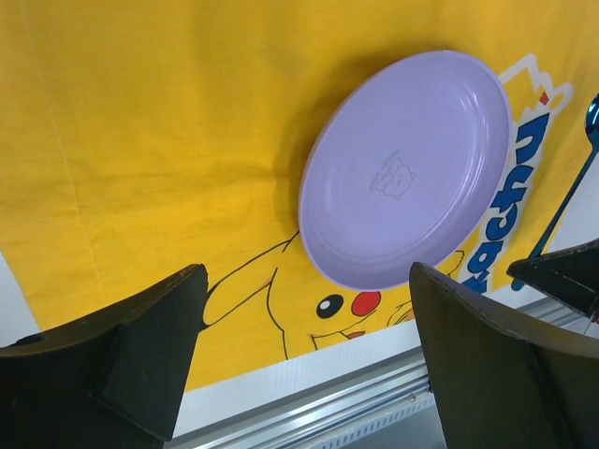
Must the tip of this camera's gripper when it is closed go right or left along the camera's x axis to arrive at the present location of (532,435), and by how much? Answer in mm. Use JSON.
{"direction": "right", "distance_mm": 43}

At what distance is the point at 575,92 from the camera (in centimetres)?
34.8

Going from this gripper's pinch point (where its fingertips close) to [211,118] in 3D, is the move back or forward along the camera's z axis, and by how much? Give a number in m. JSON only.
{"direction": "forward", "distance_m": 0.072}

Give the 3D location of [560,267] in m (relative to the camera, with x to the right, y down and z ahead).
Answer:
(0.245, 0.041, 0.346)

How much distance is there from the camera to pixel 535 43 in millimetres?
298

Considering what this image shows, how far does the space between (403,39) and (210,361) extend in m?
0.300

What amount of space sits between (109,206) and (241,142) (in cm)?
9.0

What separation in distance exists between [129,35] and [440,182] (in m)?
0.261

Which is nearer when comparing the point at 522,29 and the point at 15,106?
the point at 15,106

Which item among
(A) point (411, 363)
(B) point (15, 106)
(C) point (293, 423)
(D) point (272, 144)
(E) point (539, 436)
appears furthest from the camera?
(A) point (411, 363)

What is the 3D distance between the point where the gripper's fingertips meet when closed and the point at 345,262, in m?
0.170

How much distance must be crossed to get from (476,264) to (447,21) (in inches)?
10.78

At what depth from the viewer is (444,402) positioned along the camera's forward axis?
0.111 m

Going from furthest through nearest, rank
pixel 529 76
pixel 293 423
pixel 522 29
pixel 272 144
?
pixel 293 423, pixel 529 76, pixel 522 29, pixel 272 144

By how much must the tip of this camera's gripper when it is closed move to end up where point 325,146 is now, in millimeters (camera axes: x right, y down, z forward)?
(13, -72, 96)

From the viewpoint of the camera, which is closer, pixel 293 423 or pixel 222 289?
pixel 222 289

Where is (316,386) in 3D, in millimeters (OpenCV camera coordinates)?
(14, 186, 419)

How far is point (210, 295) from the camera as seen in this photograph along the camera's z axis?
286 mm

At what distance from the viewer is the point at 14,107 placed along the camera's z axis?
17.9cm

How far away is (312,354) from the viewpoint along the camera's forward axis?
0.382m

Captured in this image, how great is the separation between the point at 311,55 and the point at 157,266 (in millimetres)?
174

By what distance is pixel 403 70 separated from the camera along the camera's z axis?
0.784ft

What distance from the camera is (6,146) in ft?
0.608

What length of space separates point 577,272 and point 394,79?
0.843 ft

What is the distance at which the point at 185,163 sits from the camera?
0.228 m

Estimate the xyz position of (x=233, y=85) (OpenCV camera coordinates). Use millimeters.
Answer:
(-42, -83, 217)

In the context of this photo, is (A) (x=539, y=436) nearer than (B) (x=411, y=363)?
Yes
